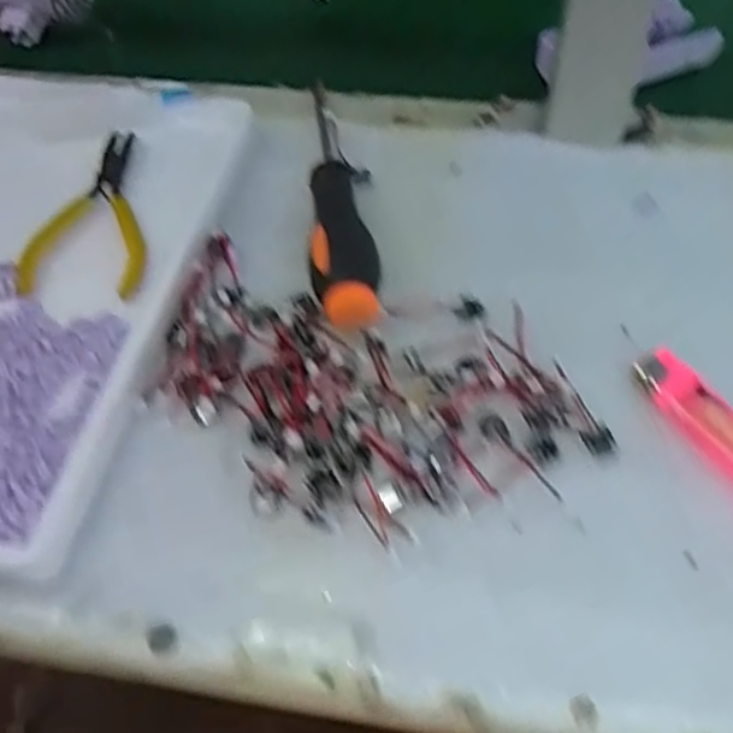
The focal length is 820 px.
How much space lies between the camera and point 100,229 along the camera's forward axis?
0.485 m

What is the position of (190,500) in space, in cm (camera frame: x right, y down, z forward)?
(-7.1, 5.4, 33.5)

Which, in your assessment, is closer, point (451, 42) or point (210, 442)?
point (210, 442)

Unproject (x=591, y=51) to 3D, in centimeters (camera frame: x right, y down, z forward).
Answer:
(11.5, -16.1, 41.0)

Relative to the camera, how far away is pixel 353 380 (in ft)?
1.195

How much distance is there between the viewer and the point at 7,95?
45.0cm

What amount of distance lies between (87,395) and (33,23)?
312mm

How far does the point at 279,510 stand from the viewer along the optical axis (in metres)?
0.327

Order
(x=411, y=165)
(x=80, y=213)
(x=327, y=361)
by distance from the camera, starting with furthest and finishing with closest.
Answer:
(x=411, y=165)
(x=80, y=213)
(x=327, y=361)

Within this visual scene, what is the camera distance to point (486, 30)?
66.3cm

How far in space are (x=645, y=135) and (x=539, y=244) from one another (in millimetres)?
111

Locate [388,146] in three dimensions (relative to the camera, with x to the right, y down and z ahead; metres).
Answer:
(0.012, -0.125, 0.456)

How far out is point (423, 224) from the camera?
0.429m

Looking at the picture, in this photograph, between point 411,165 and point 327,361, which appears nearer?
point 327,361

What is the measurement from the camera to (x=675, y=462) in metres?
0.334

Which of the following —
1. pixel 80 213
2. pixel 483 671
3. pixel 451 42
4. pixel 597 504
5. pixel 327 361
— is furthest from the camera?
pixel 451 42

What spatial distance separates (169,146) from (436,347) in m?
0.198

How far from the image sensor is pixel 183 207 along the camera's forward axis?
0.473 metres

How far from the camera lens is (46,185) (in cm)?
47.0

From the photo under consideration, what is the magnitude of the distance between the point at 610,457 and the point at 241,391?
6.25 inches

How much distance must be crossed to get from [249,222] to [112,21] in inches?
8.86

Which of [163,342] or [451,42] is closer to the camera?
[163,342]

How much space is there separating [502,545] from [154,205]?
0.912 feet
